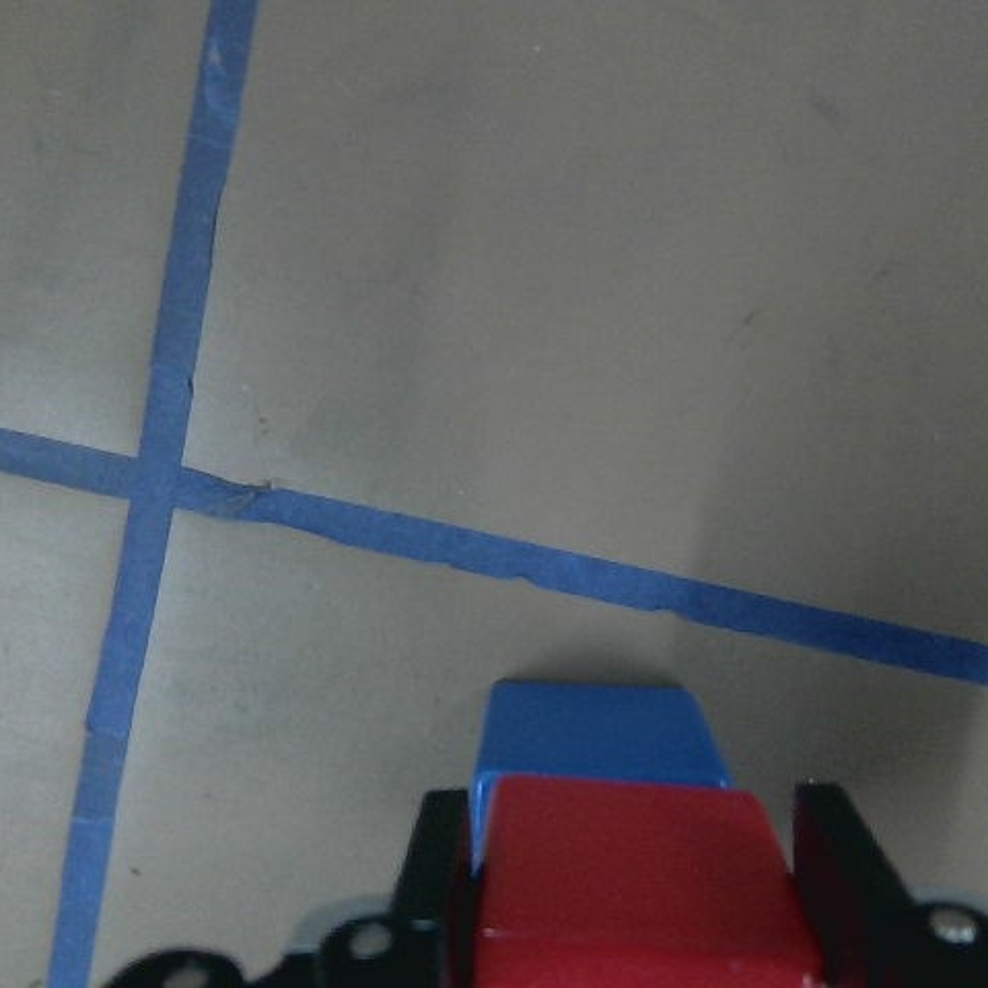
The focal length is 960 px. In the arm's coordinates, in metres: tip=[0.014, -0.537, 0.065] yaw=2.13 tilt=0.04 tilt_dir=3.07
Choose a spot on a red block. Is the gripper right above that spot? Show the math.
Red block: at (618, 884)
Spot straight below the gripper: (630, 838)
Error right in the picture ≈ -0.003 m
Error up in the picture ≈ -0.001 m
Picture right, in the arm's axes = (cos(yaw), sin(yaw)) = (cos(2.13), sin(2.13)) = (-0.531, 0.848)
Picture up, in the arm's axes = (-sin(yaw), cos(yaw)) = (-0.848, -0.531)
Move = error right * picture right + error up * picture up = -0.003 * (-0.531, 0.848) + (-0.001) * (-0.848, -0.531) = (0.002, -0.002) m
New position = tip + move = (0.014, -0.537) + (0.002, -0.002) = (0.016, -0.539) m
Length of the move = sqrt(0.002^2 + (-0.002)^2) = 0.003 m
Lined up (within 0.02 m)? 0.003 < 0.02, so yes
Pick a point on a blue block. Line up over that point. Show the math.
Blue block: at (544, 729)
Spot straight below the gripper: (630, 838)
Error right in the picture ≈ -0.014 m
Error up in the picture ≈ 0.006 m
Picture right, in the arm's axes = (cos(yaw), sin(yaw)) = (cos(2.13), sin(2.13)) = (-0.531, 0.848)
Picture up, in the arm's axes = (-sin(yaw), cos(yaw)) = (-0.848, -0.531)
Move = error right * picture right + error up * picture up = -0.014 * (-0.531, 0.848) + 0.006 * (-0.848, -0.531) = (0.002, -0.015) m
New position = tip + move = (0.014, -0.537) + (0.002, -0.015) = (0.016, -0.552) m
Length of the move = sqrt(0.002^2 + (-0.015)^2) = 0.015 m
Lined up to begin with (within 0.02 m)? 0.015 < 0.02, so yes
